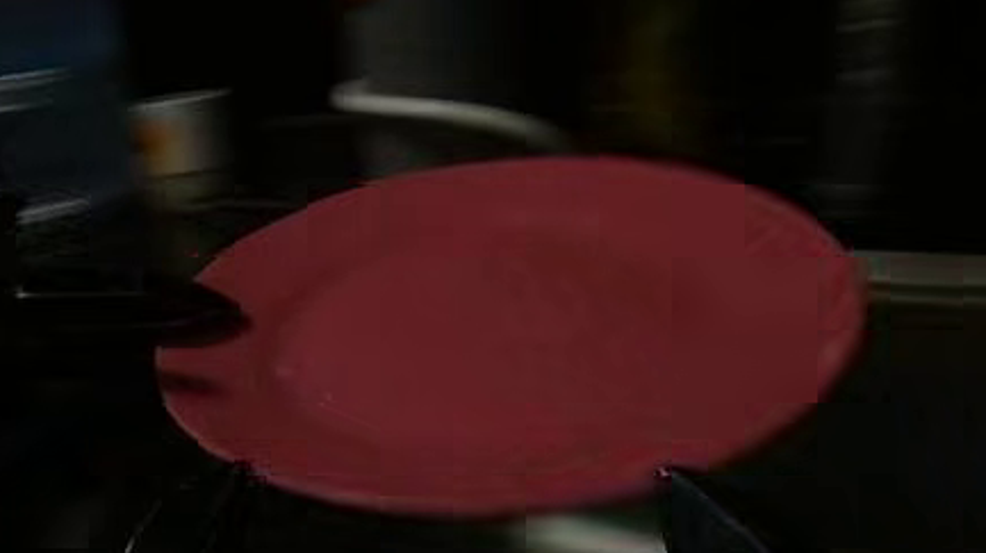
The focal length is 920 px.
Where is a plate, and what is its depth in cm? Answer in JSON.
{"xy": [529, 333], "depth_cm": 29.7}
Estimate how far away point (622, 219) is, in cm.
33.7
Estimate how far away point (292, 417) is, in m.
0.280
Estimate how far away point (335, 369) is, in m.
0.303
